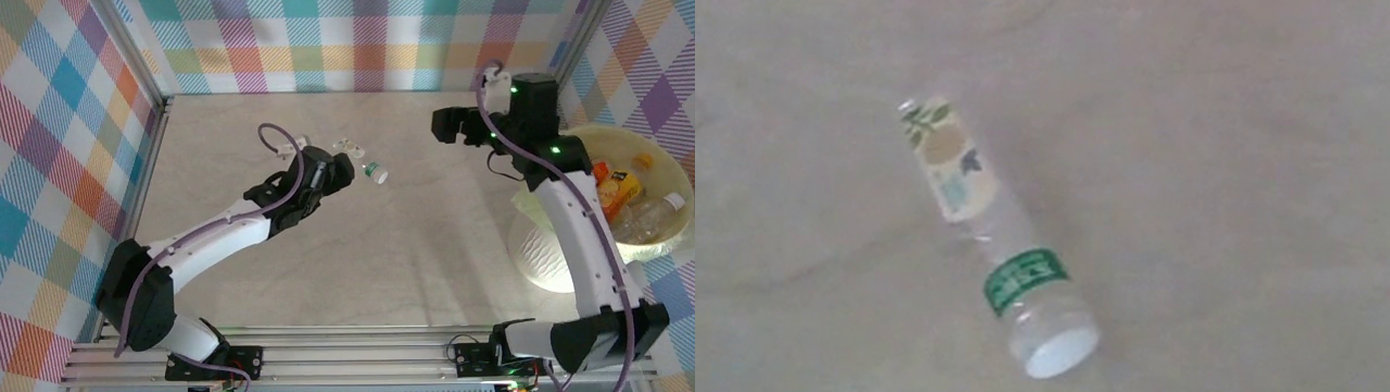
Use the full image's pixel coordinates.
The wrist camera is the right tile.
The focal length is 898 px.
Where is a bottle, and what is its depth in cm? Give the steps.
Position in the image: (999, 238)
Opposite edges: (932, 96), (1070, 368)
Span in the image = √((1070 − 932)² + (368 − 96)²) = 305 px
Real span ≈ 15.6 cm
Distance = focal length × real span / span in the image = 898 × 15.6 / 305 = 45.9 cm
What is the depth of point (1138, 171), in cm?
48.3
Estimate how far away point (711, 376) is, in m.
0.49
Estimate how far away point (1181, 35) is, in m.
0.52
